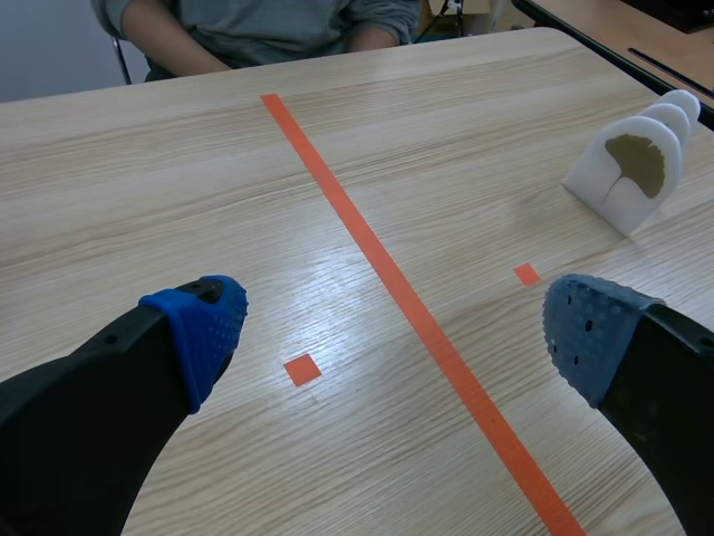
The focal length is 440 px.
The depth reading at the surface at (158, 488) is 0.253 m.
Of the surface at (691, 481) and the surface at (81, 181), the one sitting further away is the surface at (81, 181).
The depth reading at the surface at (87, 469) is 0.071 m.
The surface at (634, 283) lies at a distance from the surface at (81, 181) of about 0.510 m.
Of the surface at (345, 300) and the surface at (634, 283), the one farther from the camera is the surface at (634, 283).
